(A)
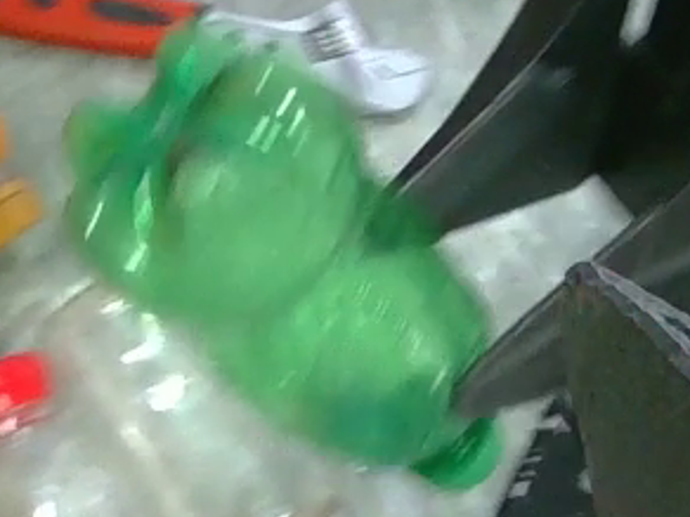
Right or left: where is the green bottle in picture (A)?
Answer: left
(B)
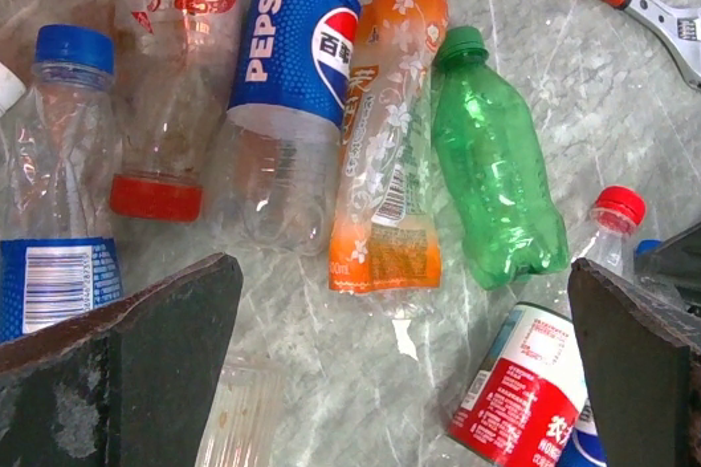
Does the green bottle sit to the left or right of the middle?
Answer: right
